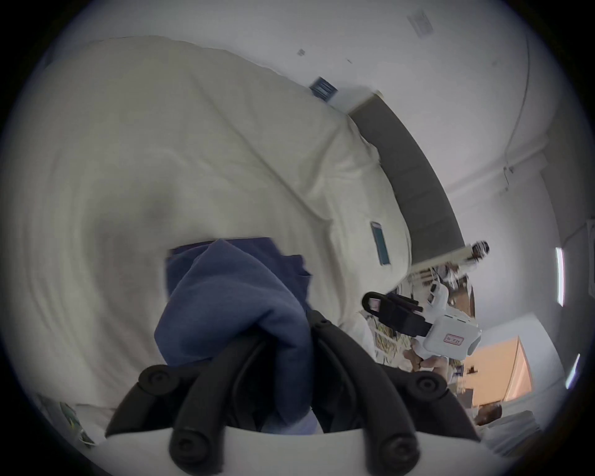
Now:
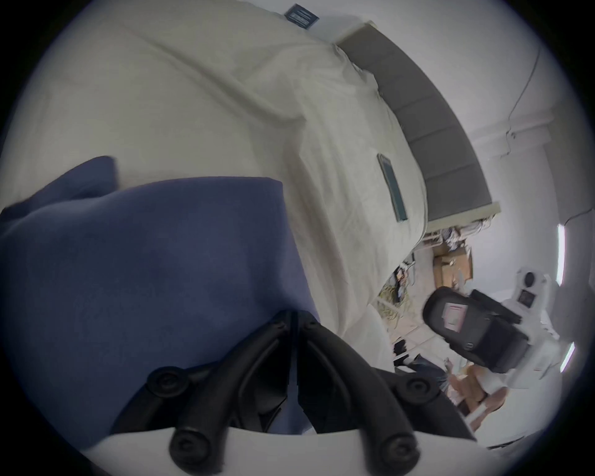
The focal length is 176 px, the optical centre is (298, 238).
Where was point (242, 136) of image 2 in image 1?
[309, 229]
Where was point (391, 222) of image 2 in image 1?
[376, 266]
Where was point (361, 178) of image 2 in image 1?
[357, 241]
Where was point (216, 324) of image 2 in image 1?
[307, 294]
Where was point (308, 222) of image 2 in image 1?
[332, 265]
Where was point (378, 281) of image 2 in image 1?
hidden
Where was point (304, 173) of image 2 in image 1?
[331, 245]
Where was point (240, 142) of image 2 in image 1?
[309, 232]
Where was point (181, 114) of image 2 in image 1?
[288, 218]
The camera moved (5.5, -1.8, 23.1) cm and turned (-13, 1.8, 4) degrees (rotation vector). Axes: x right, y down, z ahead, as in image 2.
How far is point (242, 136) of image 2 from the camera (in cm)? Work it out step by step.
In image 1: (309, 229)
Lens distortion: too large to triangulate
Depth by eye ≈ 12.6 cm
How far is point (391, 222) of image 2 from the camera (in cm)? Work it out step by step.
In image 1: (376, 266)
Lens distortion: too large to triangulate
Depth by eye ≈ 31.8 cm
